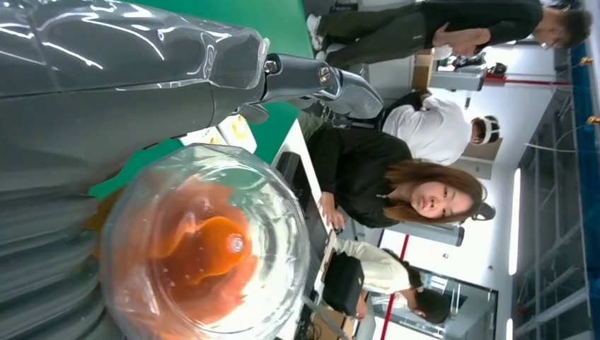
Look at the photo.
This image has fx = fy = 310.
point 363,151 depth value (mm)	939
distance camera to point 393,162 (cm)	93
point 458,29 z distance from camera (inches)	56
